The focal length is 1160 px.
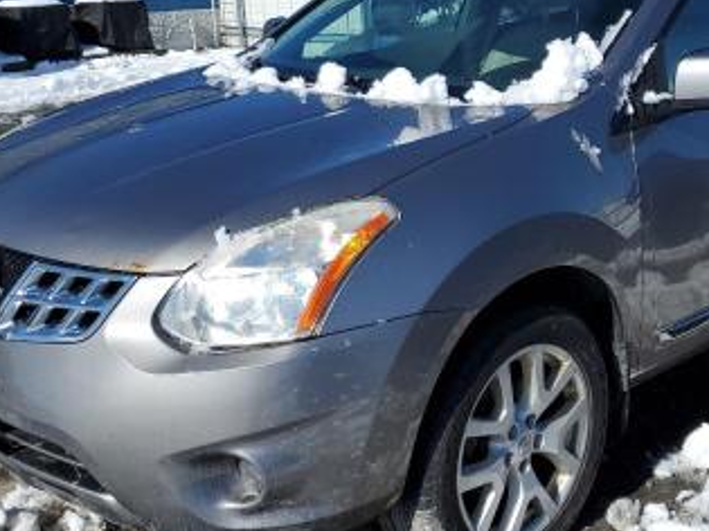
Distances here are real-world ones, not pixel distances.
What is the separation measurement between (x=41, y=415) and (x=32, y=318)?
0.23 metres

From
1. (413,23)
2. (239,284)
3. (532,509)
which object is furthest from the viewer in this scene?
(413,23)

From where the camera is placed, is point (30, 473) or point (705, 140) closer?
point (30, 473)

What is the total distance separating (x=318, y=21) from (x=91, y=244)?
72.9 inches

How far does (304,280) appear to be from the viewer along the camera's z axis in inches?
103

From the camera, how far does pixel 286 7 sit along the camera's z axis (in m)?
16.9

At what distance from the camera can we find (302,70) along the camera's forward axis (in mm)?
3919

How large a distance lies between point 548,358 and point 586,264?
0.28 meters

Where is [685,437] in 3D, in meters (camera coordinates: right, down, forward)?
(1.15, 0.60, 3.97)

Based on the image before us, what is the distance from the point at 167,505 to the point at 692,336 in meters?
1.77

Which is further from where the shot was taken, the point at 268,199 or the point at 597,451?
the point at 597,451

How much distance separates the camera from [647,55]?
3.37 m

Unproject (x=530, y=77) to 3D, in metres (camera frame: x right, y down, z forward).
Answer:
(0.52, -0.56, 3.38)

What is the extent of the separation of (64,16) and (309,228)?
45.2 feet

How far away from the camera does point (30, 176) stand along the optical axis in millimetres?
3189

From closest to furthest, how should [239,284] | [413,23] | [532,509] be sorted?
[239,284] → [532,509] → [413,23]

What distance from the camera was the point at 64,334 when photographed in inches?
107

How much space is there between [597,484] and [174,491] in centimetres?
157

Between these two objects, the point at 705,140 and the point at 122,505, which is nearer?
the point at 122,505

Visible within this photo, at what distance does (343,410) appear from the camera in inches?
104

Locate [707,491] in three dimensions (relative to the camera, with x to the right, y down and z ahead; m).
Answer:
(1.11, 0.71, 3.59)

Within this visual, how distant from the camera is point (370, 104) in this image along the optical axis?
132 inches

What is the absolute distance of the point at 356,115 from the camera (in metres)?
3.25
